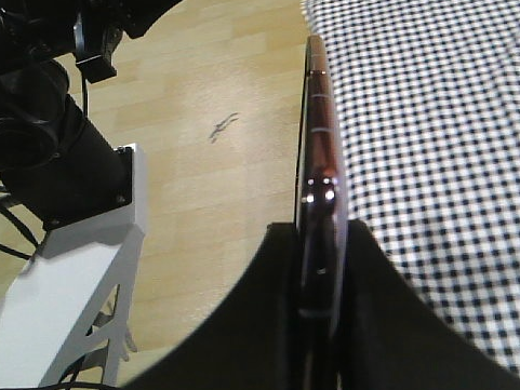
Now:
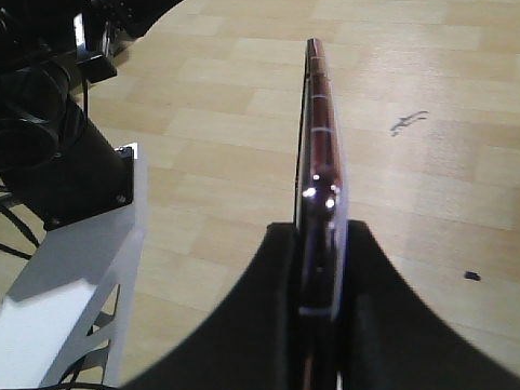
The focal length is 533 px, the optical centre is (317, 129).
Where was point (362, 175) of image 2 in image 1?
[194, 183]
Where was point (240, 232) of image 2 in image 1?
hidden
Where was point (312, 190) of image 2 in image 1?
moved
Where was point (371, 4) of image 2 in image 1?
[164, 38]
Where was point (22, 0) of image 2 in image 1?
moved
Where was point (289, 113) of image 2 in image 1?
hidden
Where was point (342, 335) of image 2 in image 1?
on the gripper
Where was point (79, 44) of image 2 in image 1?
moved
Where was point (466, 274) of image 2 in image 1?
hidden
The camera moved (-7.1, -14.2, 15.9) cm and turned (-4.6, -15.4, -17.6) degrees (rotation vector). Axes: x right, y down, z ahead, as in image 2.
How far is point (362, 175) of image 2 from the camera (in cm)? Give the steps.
In image 1: (194, 183)
Lens distortion: small
Without the rotation = (194, 183) rotated by (4.6, 15.4, 17.6) degrees = (334, 123)
Shift in y = 123 - 175 = -52 px
Pixels from centre = 123 - 129 = -6 px
Depth = (focal length * move down - pixels from centre * move ahead) / shift = (533 * (-14.2) - (-6) * 15.9) / (-52) = (-7568.6 - (-95.4)) / (-52) = -7473.2 / (-52) = 143.7 cm
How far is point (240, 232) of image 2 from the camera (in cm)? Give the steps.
In image 1: hidden, so can't triangulate
Depth ~ 141.1 cm
